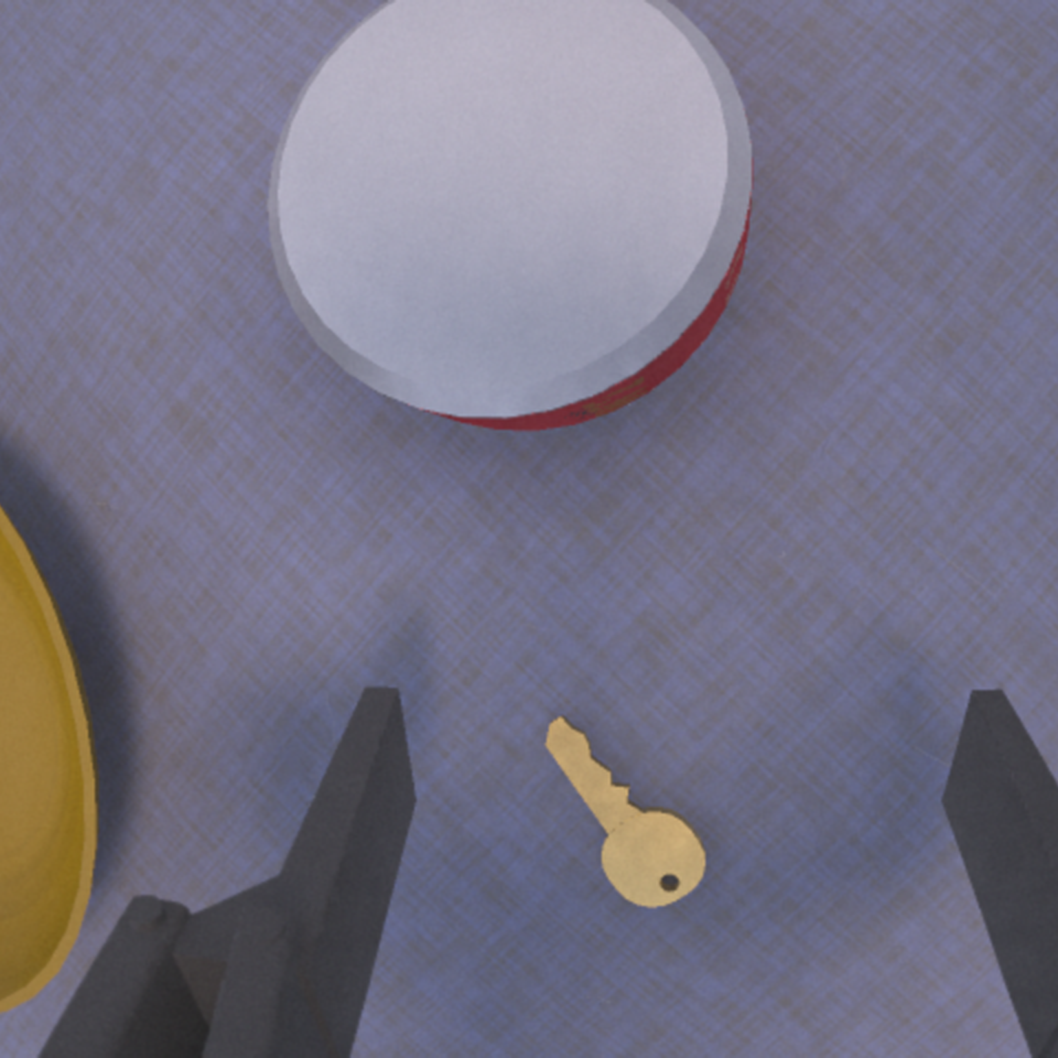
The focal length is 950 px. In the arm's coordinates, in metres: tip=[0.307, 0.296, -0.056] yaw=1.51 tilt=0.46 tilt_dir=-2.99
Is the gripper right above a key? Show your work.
Key: pixel (629, 825)
Going straight down, the gripper lands at: (694, 704)
Gap right in the picture: about -0.012 m
Gap up in the picture: about -0.024 m
Picture right, in the arm's axes = (cos(yaw), sin(yaw)) = (cos(1.51), sin(1.51)) = (0.061, 0.998)
Picture up, in the arm's axes = (-sin(yaw), cos(yaw)) = (-0.998, 0.061)
Move = gap right * picture right + gap up * picture up = -0.012 * (0.061, 0.998) + (-0.024) * (-0.998, 0.061) = (0.023, -0.013) m
New position = tip + move = (0.307, 0.296) + (0.023, -0.013) = (0.330, 0.283) m
Distance to move = sqrt(0.023^2 + (-0.013)^2) = 0.026 m
Lined up (within 0.02 m)? 0.026 >= 0.02, so no
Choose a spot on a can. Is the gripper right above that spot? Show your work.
Can: pixel (514, 203)
Going straight down, the gripper lands at: (694, 704)
Gap right in the picture: about -0.028 m
Gap up in the picture: about 0.086 m
Picture right, in the arm's axes = (cos(yaw), sin(yaw)) = (cos(1.51), sin(1.51)) = (0.061, 0.998)
Picture up, in the arm's axes = (-sin(yaw), cos(yaw)) = (-0.998, 0.061)
Move = gap right * picture right + gap up * picture up = -0.028 * (0.061, 0.998) + 0.086 * (-0.998, 0.061) = (-0.088, -0.023) m
New position = tip + move = (0.307, 0.296) + (-0.088, -0.023) = (0.219, 0.273) m
Distance to move = sqrt((-0.088)^2 + (-0.023)^2) = 0.091 m
Lined up (within 0.02 m)? 0.091 >= 0.02, so no
